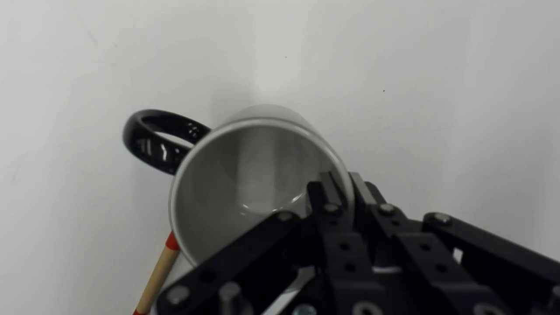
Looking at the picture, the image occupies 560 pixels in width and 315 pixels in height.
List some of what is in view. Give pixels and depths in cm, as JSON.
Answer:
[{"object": "mug", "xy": [223, 192], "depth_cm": 21.6}]

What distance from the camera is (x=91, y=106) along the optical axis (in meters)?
0.284

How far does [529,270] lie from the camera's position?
0.096m

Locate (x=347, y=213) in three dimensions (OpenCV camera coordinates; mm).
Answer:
(26, 22, 129)

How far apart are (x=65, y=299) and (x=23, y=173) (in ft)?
0.418

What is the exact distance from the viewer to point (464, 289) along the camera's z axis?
8.0 cm

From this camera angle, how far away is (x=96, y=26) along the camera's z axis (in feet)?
0.897

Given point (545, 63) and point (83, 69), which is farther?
point (545, 63)

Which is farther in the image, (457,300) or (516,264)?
(516,264)

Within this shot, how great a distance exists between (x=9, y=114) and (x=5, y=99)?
1.2 centimetres

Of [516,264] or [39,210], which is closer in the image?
[516,264]

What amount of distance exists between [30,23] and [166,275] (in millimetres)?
248

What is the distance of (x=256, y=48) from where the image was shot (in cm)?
30.0

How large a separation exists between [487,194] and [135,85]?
1.288 feet

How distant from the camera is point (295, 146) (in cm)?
22.7

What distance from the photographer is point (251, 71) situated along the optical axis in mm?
303

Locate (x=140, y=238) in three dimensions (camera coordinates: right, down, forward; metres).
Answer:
(-0.137, 0.077, 0.312)

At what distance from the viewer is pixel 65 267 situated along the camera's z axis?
0.998ft
